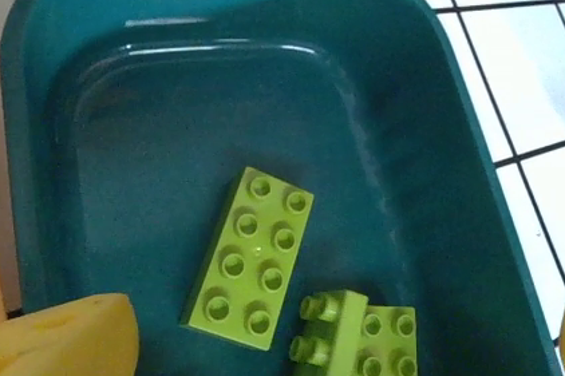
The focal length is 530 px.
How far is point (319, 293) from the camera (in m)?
0.219
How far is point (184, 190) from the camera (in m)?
0.217
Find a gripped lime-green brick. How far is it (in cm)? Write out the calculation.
Position in the image: (236, 299)
Edges: (223, 338), (274, 178)
Apparent size = √((274 − 223)² + (338 − 178)²) = 168 px
Real size ≈ 6.2 cm
Depth = focal length × real size / apparent size = 530 × 6.2 / 168 = 19.6 cm
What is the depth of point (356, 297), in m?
0.212
